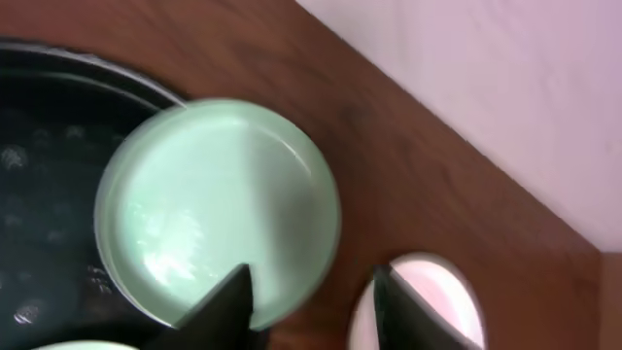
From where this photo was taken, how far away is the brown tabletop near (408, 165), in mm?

~410 mm

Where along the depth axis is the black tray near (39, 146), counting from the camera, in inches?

~9.4 in

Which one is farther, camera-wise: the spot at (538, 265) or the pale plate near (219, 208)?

the spot at (538, 265)

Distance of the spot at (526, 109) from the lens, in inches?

~14.8 in

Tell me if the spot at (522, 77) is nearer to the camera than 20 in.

yes

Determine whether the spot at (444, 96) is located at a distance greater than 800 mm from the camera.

no

